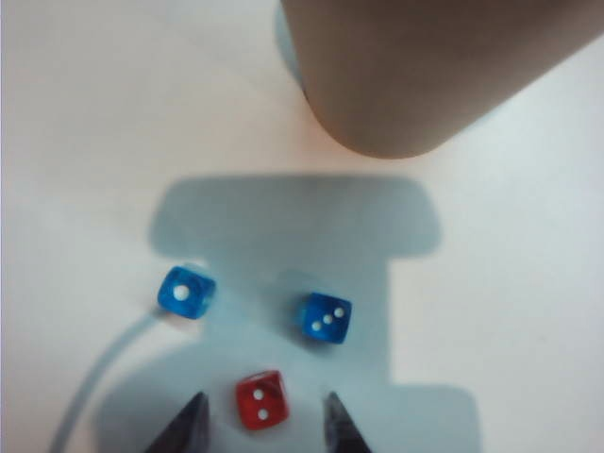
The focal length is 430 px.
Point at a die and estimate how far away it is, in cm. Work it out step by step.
Pixel: (185, 293)
Opposite edges: (163, 283), (209, 302)
Size in the image = √((209 − 163)² + (302 − 283)²) = 50 px
Actual size ≈ 1.3 cm
Distance from the camera = focal length × actual size / size in the image = 430 × 1.3 / 50 = 11.2 cm
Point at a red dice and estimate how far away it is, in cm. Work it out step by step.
Pixel: (259, 392)
Opposite edges: (238, 405), (284, 395)
Size in the image = √((284 − 238)² + (405 − 395)²) = 47 px
Actual size ≈ 1.3 cm
Distance from the camera = focal length × actual size / size in the image = 430 × 1.3 / 47 = 11.9 cm
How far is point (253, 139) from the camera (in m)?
0.132
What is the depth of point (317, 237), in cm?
12.8
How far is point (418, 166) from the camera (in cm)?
13.1
